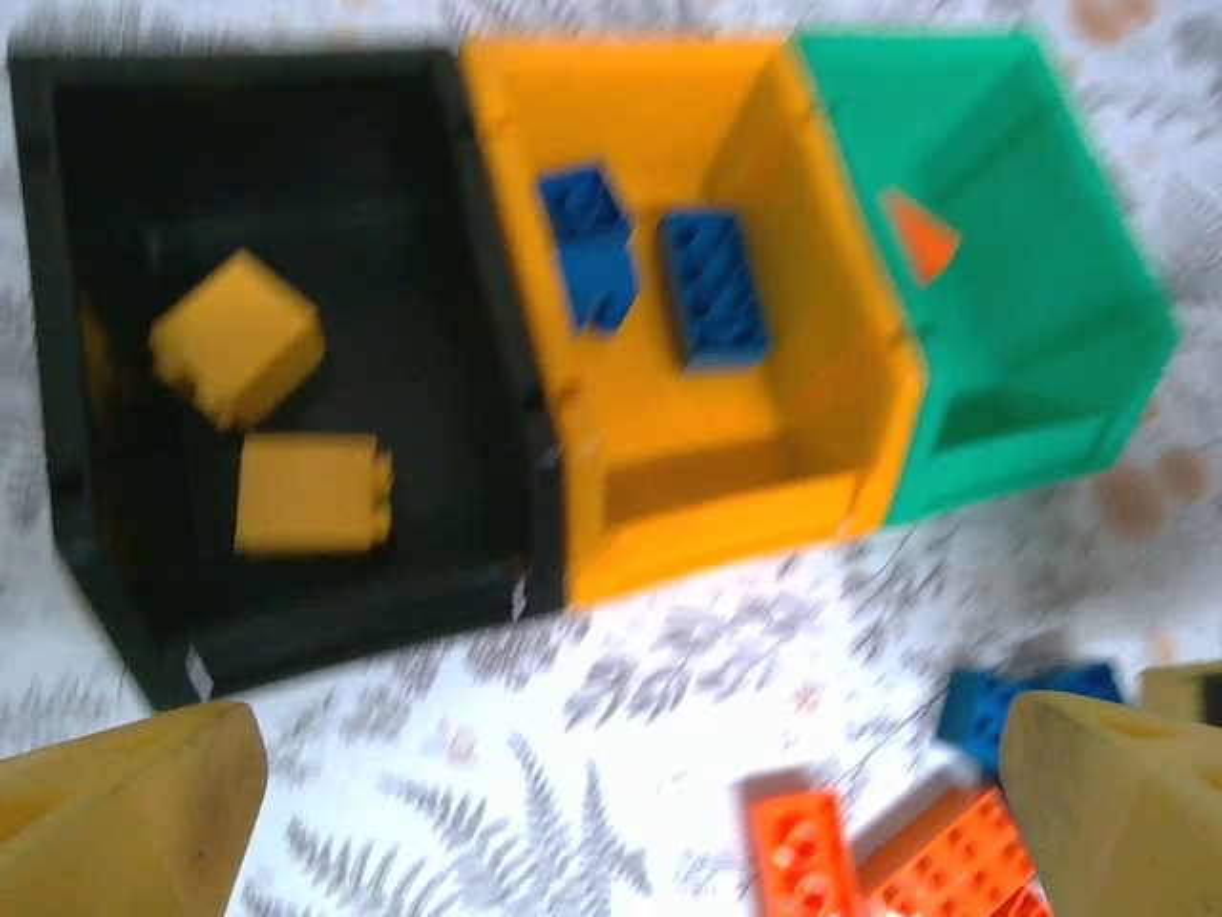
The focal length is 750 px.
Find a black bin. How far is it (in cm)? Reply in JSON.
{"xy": [344, 629], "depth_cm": 21.4}
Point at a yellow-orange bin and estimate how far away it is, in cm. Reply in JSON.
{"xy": [728, 516], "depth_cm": 24.6}
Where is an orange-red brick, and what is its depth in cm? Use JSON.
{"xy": [921, 234], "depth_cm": 31.5}
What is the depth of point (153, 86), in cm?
20.7
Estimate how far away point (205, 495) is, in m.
0.246
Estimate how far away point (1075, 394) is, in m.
0.311
